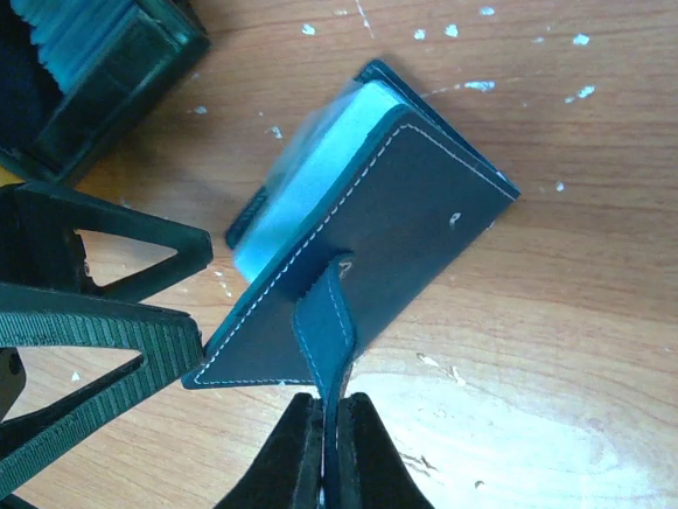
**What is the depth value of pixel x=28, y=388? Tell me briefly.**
The camera is 30.1 cm from pixel x=28, y=388.

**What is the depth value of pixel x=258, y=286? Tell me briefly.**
The camera is 12.3 cm from pixel x=258, y=286.

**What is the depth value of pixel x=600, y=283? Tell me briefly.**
The camera is 15.4 cm from pixel x=600, y=283.

